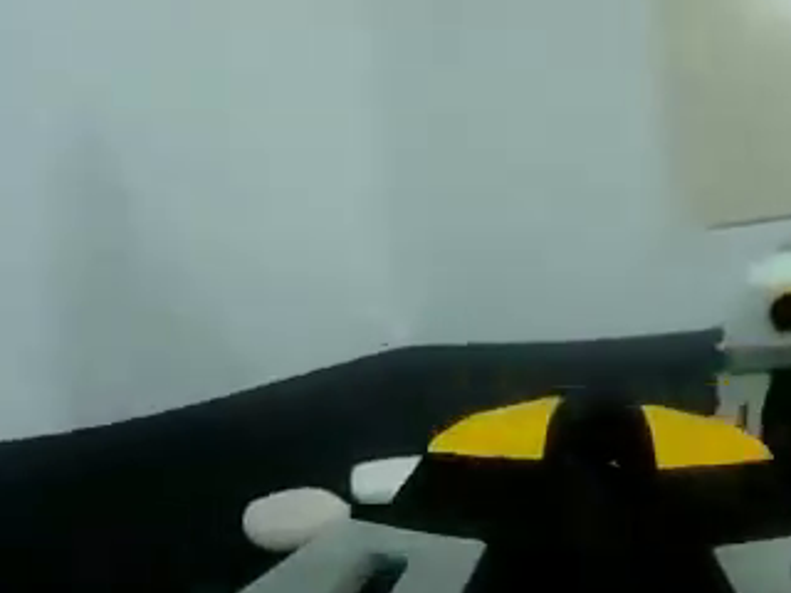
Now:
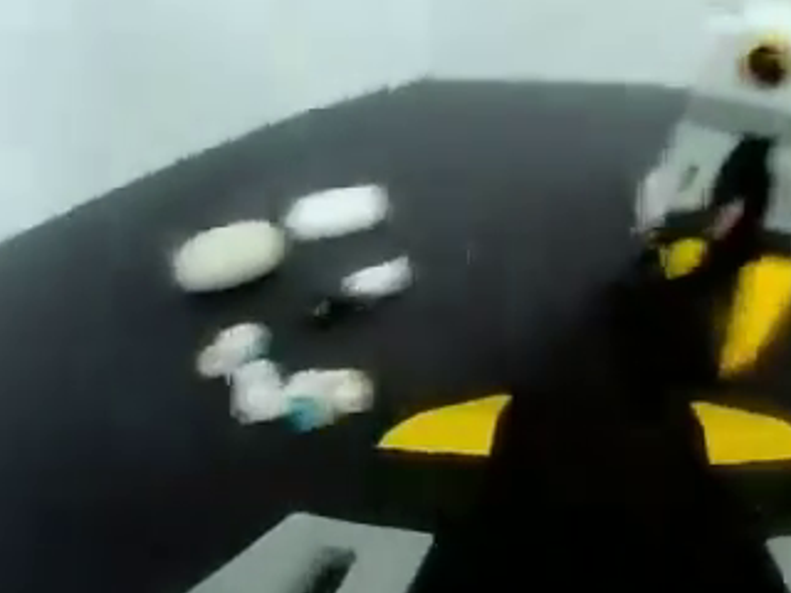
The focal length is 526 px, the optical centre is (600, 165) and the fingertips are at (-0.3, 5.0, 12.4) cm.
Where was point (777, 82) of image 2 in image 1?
out of view
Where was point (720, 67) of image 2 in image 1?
[751, 321]
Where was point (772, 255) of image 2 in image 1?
out of view
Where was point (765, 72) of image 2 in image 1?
out of view
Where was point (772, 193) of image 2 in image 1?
out of view
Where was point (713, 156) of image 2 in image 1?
[757, 394]
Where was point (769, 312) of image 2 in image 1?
out of view
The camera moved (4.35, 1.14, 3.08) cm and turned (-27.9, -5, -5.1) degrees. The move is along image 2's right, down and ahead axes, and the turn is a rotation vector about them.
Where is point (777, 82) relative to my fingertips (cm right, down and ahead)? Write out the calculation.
In image 1: out of view, so can't triangulate
Depth ≈ 24.1 cm
Right of the camera ≈ 8.5 cm
Down from the camera ≈ -4.0 cm
Offset = (right, down, depth) − fingertips = (8.5, -4.0, 24.1) − (-0.3, 5.0, 12.4) = (8.8, -9.0, 11.7) cm
Between the fingers? no
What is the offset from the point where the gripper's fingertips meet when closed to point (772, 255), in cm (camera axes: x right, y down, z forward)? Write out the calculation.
In image 1: out of view, so can't triangulate
Depth ≈ 20.9 cm
Right of the camera ≈ 7.2 cm
Down from the camera ≈ 3.8 cm
Offset = (right, down, depth) − fingertips = (7.2, 3.8, 20.9) − (-0.3, 5.0, 12.4) = (7.5, -1.2, 8.5) cm
Between the fingers? no
